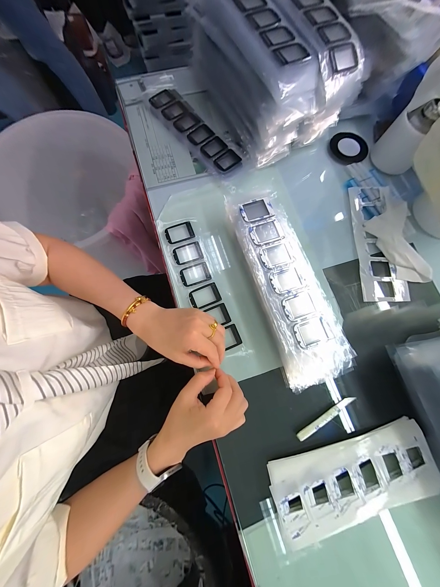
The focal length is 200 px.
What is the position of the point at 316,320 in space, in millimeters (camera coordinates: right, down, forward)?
(138, 38, 279)

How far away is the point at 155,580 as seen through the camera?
24.47 inches

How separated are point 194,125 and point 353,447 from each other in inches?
25.11

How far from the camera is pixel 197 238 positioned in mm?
362

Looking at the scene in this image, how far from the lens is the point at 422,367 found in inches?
11.28

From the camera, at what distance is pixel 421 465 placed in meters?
0.28

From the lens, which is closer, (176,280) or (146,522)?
(176,280)

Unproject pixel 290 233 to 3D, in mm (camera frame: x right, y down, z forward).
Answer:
(112, -95, 310)

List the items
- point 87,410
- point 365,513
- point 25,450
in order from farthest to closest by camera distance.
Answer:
point 365,513 > point 87,410 > point 25,450

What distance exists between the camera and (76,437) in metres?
0.22

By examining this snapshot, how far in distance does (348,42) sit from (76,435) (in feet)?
2.21

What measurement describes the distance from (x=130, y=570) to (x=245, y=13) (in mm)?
1384

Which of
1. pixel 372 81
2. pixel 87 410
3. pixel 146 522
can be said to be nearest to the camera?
pixel 87 410

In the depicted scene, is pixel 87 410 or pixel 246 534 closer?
pixel 87 410

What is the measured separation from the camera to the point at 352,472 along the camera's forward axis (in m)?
0.28

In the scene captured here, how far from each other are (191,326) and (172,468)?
194mm

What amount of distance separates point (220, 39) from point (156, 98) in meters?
0.16

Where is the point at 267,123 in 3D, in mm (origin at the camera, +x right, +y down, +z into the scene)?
(82, -290, 335)

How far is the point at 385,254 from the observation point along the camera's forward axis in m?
0.37

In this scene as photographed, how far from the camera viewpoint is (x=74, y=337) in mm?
249

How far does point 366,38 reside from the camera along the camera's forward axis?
1.309 feet

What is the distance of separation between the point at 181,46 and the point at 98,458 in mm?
2239
